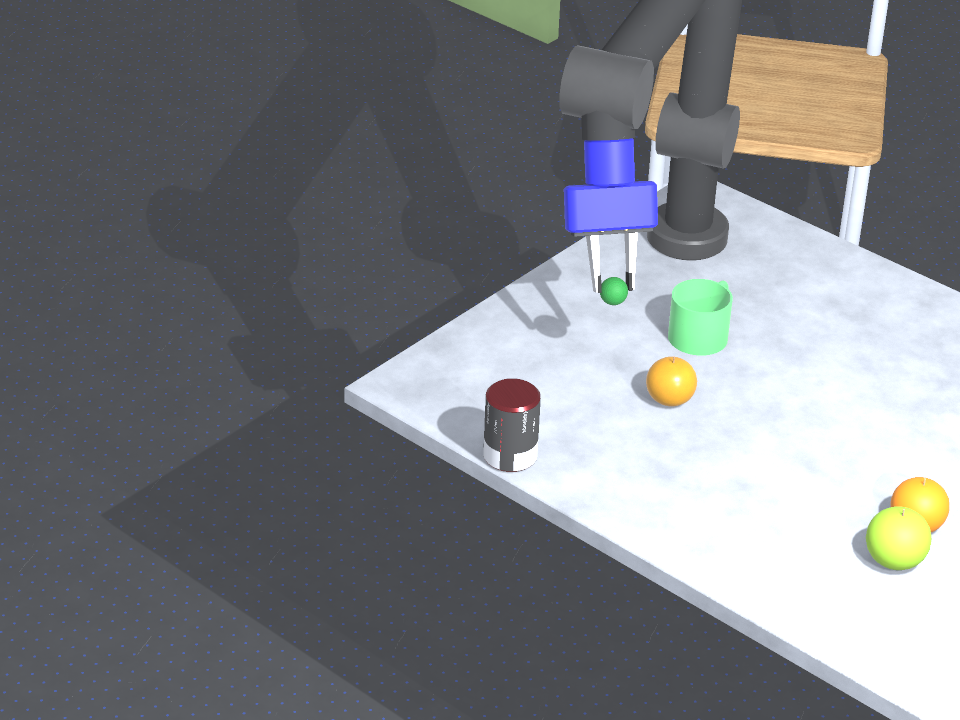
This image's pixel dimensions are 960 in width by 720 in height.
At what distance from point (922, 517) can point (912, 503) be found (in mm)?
38

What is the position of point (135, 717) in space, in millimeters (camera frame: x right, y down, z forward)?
(-546, 567, 3604)

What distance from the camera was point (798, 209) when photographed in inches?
191.97

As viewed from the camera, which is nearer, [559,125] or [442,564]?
[442,564]

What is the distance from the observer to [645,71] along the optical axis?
10.144ft

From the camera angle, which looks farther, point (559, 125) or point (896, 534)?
point (559, 125)

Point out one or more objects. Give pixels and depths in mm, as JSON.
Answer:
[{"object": "ball", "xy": [614, 291], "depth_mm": 3153}, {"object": "mug", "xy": [700, 316], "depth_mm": 3281}]

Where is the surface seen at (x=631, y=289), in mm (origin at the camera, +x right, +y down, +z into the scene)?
(211, -98, 3168)

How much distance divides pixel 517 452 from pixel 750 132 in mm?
1359

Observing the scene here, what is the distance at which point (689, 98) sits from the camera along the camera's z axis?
3.40 metres

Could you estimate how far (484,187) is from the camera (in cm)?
490.9

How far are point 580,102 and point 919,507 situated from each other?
2.326 ft

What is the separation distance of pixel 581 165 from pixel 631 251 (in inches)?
73.11

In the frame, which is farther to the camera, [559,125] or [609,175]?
[559,125]

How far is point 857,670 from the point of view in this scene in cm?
280.0

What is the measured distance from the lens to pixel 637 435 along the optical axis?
10.384ft

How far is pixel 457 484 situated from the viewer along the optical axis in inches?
161.24

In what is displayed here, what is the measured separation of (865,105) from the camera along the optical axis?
432.0 centimetres
